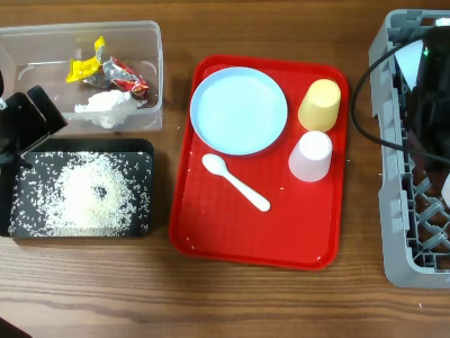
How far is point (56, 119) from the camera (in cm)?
70.5
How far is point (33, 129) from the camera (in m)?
0.684
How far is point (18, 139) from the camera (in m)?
0.656
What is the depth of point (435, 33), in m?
0.562
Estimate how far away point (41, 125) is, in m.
0.685
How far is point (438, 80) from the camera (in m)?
0.556
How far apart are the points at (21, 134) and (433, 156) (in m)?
0.503
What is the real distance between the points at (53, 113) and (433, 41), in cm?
48.9
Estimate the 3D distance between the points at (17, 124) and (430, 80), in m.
0.503
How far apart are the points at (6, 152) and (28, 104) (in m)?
0.077
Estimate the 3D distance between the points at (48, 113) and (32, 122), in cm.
2.9
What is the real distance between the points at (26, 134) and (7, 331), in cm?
33.3
